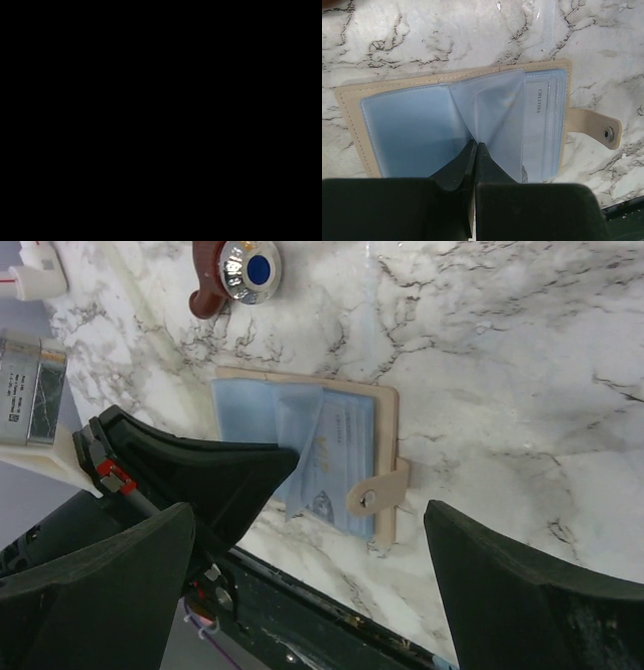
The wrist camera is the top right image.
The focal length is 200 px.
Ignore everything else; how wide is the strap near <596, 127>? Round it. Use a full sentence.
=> The strap near <596, 127> has a width of 2 centimetres.
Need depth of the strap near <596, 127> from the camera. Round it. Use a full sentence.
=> Relative to the camera, the strap near <596, 127> sits at a depth of 15 centimetres.
